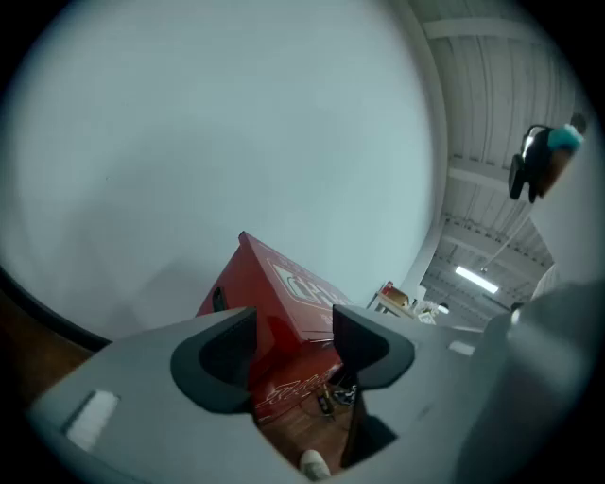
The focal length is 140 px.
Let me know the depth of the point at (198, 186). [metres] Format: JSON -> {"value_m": 0.239}
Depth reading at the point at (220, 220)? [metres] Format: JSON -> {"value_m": 0.287}
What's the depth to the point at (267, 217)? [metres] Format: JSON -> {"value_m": 0.352}
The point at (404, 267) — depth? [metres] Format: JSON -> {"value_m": 1.463}
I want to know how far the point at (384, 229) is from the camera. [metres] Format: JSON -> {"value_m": 0.763}
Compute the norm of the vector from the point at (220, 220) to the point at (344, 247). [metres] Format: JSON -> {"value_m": 0.480}
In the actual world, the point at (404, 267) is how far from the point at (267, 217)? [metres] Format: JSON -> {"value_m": 1.749}
